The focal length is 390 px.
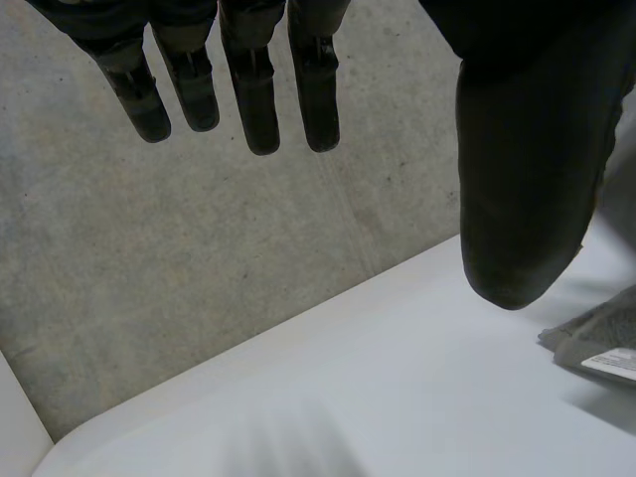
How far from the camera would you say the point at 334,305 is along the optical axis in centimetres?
65.0

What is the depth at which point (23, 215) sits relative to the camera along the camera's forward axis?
565mm

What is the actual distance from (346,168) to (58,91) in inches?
18.13

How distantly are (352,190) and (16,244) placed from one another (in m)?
0.529

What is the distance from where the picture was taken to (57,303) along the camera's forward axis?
1.909 ft

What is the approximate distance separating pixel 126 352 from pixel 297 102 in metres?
0.494

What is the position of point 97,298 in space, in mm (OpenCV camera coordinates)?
(-340, 88, 597)

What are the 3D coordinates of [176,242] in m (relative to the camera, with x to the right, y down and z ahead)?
(-0.228, 0.002, 0.624)

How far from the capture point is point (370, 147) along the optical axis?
2.317 ft

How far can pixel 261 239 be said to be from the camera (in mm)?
660

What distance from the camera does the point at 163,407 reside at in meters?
0.521

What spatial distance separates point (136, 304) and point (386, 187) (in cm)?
46.8

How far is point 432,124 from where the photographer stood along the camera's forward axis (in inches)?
29.08

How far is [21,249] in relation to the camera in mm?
567

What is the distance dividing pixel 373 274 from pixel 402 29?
456 millimetres

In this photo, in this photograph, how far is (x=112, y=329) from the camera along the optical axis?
604 millimetres

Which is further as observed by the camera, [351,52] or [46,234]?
[351,52]

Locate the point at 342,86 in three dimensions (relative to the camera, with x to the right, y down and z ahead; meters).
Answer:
(0.041, -0.274, 0.688)

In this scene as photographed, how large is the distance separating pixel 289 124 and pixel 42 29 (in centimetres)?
38.3
